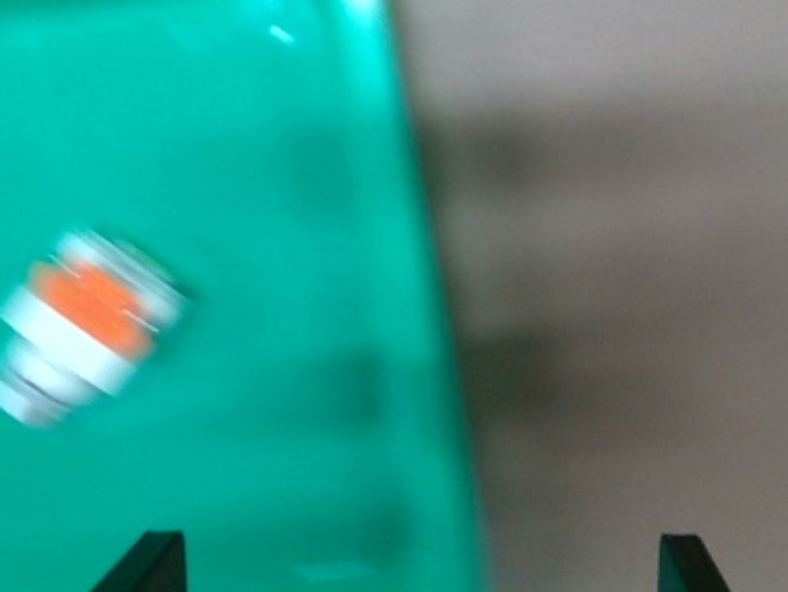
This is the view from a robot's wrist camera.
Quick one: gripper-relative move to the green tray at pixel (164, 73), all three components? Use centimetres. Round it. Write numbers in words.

left by nine centimetres, up by eleven centimetres, forward by eleven centimetres

